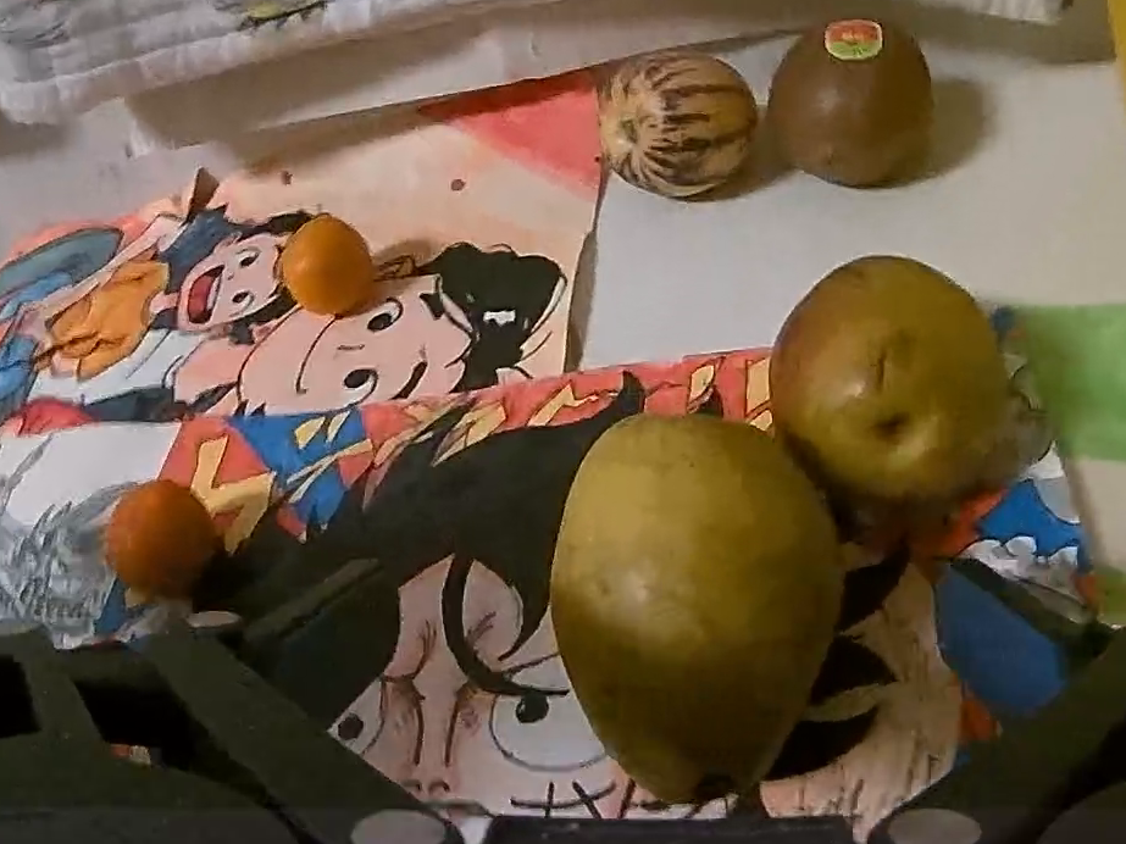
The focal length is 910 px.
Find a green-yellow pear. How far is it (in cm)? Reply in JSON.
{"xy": [695, 610], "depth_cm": 14.3}
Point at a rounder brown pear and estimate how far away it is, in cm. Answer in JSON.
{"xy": [885, 378], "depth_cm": 16.7}
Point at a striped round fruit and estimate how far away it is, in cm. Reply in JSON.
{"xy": [677, 125], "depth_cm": 28.2}
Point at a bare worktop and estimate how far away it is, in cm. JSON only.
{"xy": [1025, 232], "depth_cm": 26.1}
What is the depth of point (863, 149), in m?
0.28
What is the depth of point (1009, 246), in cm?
25.7
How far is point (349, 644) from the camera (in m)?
0.11
